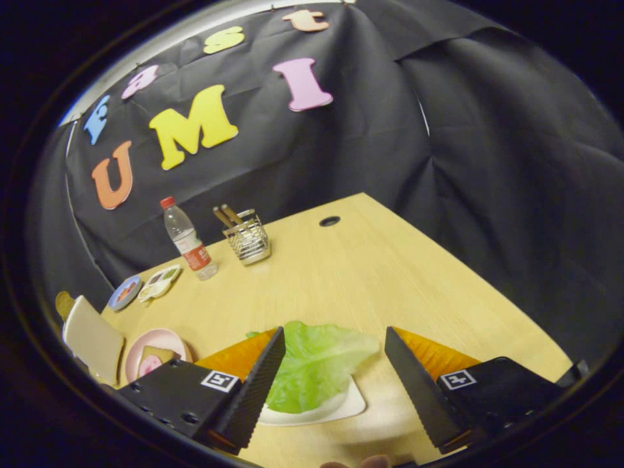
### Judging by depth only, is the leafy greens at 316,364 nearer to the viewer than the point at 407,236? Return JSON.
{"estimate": true}

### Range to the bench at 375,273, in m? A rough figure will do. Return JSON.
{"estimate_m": 0.29}

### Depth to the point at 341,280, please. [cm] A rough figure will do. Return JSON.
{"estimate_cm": 30}

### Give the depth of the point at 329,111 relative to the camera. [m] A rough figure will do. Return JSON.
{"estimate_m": 0.64}

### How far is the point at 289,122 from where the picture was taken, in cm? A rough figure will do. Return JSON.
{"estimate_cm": 65}

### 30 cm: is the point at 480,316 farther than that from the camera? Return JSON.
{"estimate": false}

